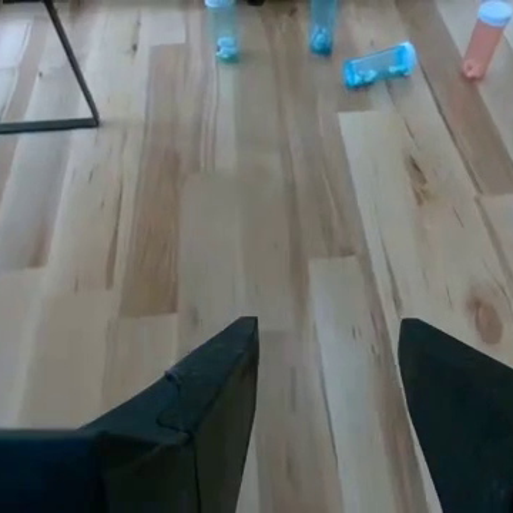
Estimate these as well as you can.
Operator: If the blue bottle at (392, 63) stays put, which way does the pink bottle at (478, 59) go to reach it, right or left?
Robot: left
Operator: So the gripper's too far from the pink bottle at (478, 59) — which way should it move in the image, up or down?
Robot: up
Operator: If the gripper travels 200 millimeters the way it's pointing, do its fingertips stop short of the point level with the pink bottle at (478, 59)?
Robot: yes
